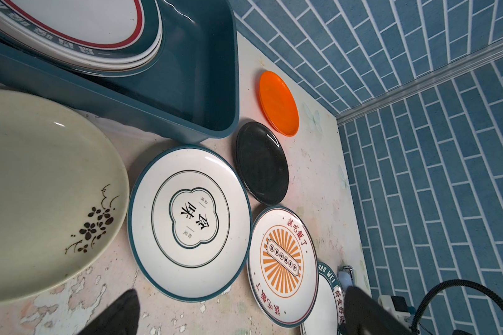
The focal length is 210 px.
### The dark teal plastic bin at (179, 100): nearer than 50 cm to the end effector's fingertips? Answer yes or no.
yes

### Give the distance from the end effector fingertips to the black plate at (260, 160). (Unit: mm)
323 mm

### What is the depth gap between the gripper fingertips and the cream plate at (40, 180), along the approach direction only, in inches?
4.0 in

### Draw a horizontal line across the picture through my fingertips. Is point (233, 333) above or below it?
below

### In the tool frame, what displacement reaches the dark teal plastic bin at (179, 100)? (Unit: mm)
left by 86 mm, up by 42 mm, forward by 258 mm

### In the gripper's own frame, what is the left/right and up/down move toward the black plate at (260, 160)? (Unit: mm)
right by 42 mm, down by 70 mm

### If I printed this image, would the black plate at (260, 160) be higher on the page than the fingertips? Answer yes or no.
yes

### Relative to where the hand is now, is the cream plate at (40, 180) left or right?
left

